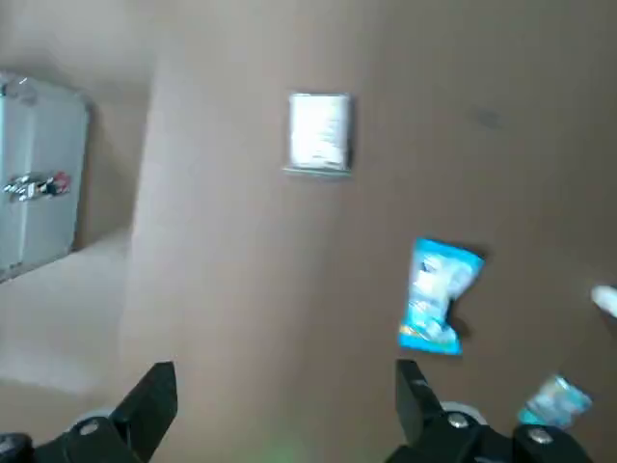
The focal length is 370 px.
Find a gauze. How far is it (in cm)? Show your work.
Position in the image: (320, 132)
Opposite edges: (319, 171), (322, 92)
Apparent span = √((322 - 319)² + (171 - 92)²) = 79 px
True span ≈ 10.7 cm
Distance from the camera = focal length · true span / apparent span = 370 · 10.7 / 79 = 50.1 cm
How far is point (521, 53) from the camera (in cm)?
50.0
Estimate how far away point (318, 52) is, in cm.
51.3
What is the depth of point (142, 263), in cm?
59.4
